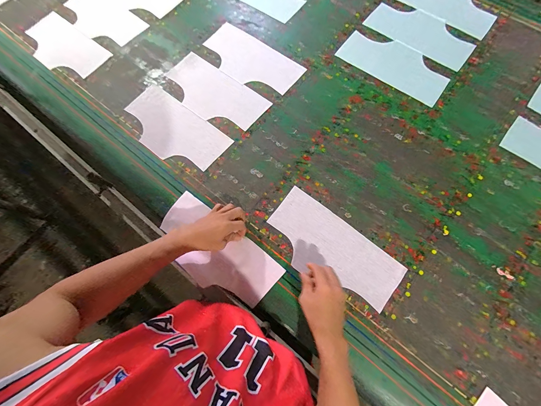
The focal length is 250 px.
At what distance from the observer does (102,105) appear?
2.349ft

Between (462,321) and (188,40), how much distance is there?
3.336 feet

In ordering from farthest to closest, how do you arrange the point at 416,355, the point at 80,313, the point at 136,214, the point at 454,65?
the point at 454,65 → the point at 136,214 → the point at 416,355 → the point at 80,313

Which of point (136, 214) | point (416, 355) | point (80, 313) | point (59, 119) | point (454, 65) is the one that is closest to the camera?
point (80, 313)

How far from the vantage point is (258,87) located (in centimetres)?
70.7

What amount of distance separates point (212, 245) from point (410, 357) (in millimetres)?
452

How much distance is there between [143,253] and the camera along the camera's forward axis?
1.481 feet

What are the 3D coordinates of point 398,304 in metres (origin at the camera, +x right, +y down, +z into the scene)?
(0.267, 0.213, 0.515)

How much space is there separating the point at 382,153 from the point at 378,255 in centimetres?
25.4

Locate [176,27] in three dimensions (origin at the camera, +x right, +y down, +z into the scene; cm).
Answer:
(-29.6, -55.0, 79.8)

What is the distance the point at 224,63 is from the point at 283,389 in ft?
2.649

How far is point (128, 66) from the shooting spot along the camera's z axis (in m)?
0.750

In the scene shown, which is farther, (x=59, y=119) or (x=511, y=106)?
(x=59, y=119)

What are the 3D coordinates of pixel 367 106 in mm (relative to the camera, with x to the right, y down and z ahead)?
(263, -262, 676)

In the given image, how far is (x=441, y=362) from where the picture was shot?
1.577ft

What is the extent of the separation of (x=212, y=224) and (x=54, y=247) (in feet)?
4.983

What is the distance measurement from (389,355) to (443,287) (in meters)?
0.184

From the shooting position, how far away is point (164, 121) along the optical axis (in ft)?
2.268

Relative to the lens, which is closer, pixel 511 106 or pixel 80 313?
pixel 80 313

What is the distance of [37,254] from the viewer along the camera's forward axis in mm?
1435

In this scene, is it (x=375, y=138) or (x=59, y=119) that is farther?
(x=59, y=119)

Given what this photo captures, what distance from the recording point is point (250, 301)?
53.8cm

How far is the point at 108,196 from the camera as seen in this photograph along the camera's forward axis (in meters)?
0.621
